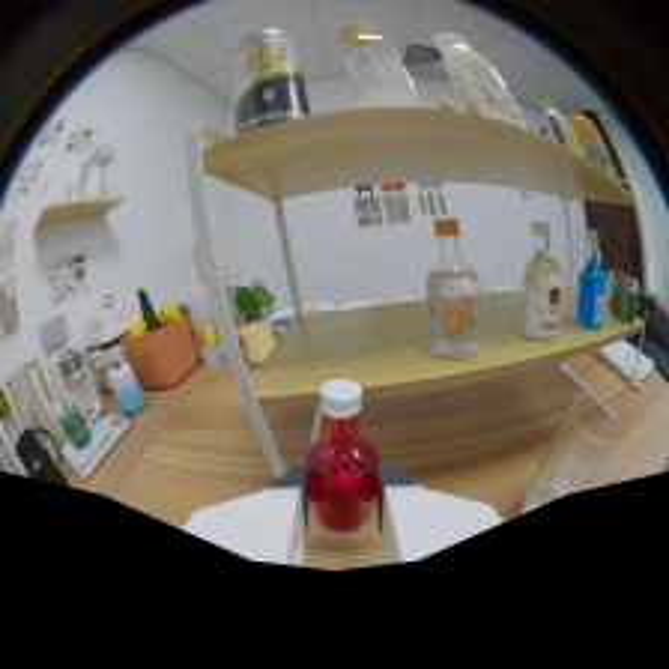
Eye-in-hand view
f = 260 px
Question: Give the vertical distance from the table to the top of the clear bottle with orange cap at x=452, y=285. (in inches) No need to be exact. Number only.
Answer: 10

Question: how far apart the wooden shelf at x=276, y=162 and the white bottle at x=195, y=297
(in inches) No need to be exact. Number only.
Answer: 21

